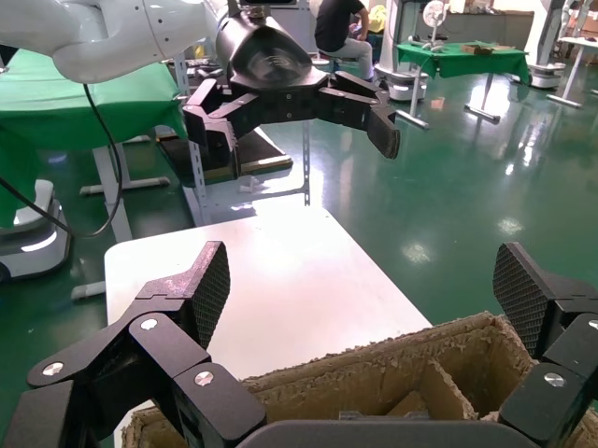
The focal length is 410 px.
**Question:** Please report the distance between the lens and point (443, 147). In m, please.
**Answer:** Roughly 3.465 m

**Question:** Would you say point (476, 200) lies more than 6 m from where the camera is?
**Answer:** Nope

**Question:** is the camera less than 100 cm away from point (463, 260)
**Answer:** Nope

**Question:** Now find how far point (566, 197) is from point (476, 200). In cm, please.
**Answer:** Roughly 64.1 cm

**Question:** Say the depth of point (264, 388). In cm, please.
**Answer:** Roughly 40.5 cm

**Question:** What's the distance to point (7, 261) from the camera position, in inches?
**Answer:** Roughly 72.0 in

